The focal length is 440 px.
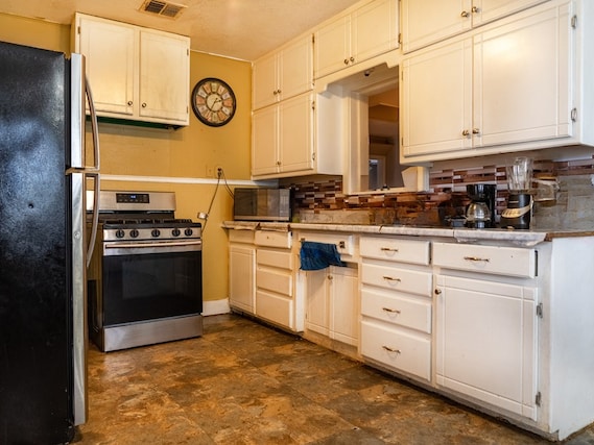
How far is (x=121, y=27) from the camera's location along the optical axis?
3.46m

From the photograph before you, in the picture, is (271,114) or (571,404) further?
(271,114)

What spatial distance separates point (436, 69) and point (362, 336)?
1686 mm

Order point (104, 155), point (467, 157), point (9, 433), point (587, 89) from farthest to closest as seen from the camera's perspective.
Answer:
1. point (104, 155)
2. point (467, 157)
3. point (587, 89)
4. point (9, 433)

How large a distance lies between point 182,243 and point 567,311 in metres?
2.53

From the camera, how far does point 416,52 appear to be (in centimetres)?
276

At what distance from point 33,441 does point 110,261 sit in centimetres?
147

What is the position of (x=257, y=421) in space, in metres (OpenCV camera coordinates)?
(-0.19, 0.95, 2.07)

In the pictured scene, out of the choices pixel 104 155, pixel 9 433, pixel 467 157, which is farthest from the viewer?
pixel 104 155

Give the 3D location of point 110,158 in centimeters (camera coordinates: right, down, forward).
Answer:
(-160, -54, 368)

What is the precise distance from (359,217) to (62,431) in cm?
252

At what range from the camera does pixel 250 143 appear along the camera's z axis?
4448mm

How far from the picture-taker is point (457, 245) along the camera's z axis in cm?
219

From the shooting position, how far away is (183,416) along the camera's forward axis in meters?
2.12

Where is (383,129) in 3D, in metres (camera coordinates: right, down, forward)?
(0.70, -0.76, 3.58)

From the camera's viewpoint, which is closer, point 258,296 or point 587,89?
point 587,89

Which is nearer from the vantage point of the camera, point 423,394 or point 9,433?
point 9,433

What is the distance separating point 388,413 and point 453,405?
1.18 feet

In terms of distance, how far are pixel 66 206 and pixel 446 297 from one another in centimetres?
185

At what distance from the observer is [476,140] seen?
2.45 metres

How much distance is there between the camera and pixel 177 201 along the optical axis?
4.02 m

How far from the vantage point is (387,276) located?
2568 mm

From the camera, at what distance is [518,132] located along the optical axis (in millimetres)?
2258
